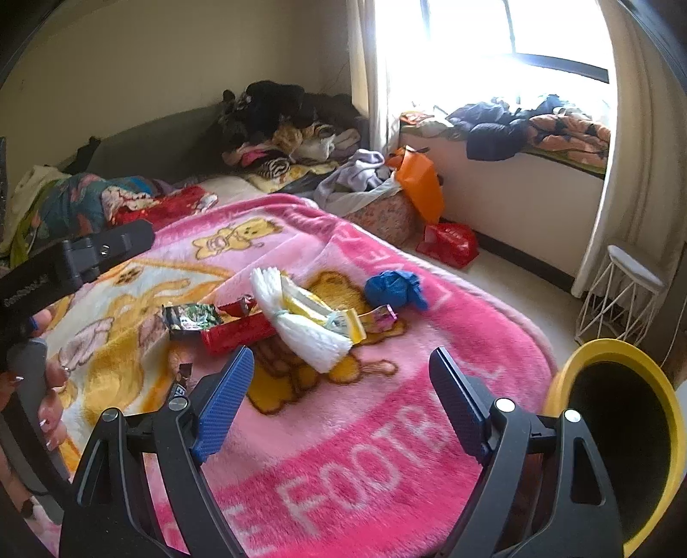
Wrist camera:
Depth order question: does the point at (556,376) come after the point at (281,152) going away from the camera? no
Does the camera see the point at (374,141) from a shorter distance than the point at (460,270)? no
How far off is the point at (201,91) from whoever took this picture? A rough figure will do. ~1.5 metres
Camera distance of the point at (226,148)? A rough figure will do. ~1.6 metres
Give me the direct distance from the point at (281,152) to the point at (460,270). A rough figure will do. ~1.3 metres
